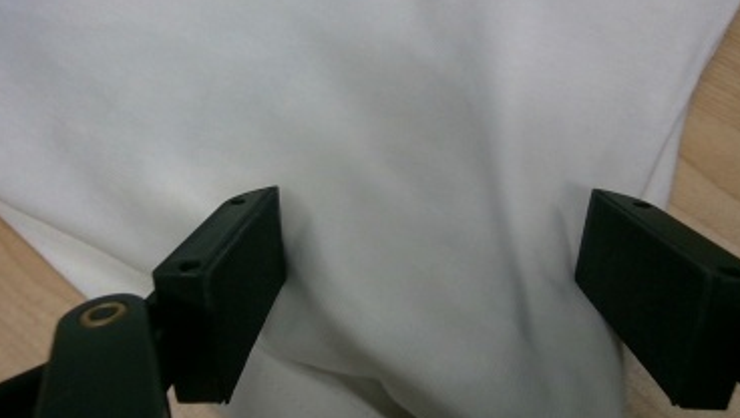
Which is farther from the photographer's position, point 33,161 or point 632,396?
point 33,161

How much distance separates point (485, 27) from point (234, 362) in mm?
109

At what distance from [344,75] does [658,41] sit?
3.60 inches

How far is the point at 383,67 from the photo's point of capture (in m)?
0.123

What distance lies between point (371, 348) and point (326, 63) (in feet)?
0.261

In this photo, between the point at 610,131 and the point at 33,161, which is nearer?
the point at 610,131

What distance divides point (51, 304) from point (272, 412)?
59 mm

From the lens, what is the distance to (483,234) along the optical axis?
0.304 feet

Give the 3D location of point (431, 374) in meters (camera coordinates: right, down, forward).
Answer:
(0.012, 0.032, 0.083)

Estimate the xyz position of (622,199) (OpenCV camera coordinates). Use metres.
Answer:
(0.049, -0.002, 0.083)

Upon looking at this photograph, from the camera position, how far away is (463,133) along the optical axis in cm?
10.0

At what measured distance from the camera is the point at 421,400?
84 mm

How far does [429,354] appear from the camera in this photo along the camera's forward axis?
0.085 m

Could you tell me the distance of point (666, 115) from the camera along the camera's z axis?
0.114 metres

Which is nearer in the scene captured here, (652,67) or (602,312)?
(602,312)

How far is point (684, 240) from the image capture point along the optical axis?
0.068 m

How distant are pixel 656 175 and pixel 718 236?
0.020m

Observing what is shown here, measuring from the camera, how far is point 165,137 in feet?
0.383

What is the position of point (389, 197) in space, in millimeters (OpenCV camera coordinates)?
(4, -2, 96)

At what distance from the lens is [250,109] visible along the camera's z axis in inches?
4.57
